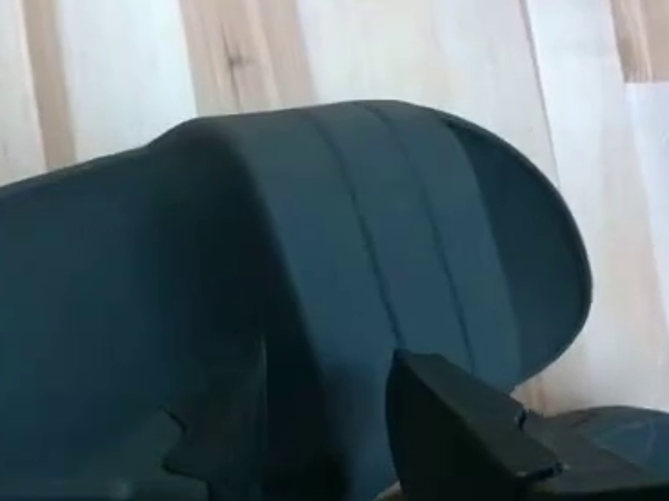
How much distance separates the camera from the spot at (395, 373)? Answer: 9.7 cm
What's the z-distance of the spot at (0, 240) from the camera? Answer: 11.9 cm
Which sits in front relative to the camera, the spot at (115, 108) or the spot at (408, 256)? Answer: the spot at (408, 256)
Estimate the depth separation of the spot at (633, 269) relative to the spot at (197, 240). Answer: 11.8 cm
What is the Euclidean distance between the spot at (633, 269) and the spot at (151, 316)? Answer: 19.5 cm
